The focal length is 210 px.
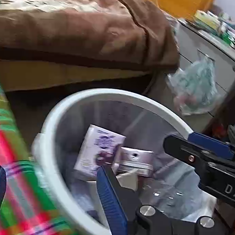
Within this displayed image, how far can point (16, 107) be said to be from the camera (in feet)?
2.564

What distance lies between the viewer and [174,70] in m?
1.018

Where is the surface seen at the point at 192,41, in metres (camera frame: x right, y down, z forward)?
(0.378, -0.345, 0.921)

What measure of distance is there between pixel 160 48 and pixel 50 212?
3.035 feet

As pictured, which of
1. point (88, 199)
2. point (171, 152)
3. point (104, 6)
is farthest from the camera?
point (104, 6)

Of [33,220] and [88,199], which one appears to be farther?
[88,199]

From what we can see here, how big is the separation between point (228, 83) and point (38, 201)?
929mm

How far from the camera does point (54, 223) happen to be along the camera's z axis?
15.4 cm

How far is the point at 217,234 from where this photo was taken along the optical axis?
0.068 m

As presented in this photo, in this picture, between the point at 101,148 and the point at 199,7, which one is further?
the point at 199,7

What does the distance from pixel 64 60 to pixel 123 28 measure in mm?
315

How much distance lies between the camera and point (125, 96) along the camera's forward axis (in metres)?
0.332

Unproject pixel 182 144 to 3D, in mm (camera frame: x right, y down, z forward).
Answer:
(60, 24, 186)

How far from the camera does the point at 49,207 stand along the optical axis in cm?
16.3

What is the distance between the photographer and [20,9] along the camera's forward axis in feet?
2.217

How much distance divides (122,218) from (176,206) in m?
0.208

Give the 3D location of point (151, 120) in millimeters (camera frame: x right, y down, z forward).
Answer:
(57, 5, 350)

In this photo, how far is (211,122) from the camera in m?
0.958

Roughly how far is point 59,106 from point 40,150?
0.075m

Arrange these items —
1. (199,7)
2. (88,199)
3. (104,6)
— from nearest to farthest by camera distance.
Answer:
(88,199)
(104,6)
(199,7)

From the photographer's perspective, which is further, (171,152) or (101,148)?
(101,148)

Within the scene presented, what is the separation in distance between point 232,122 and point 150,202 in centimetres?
80.2

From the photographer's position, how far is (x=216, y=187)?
128mm
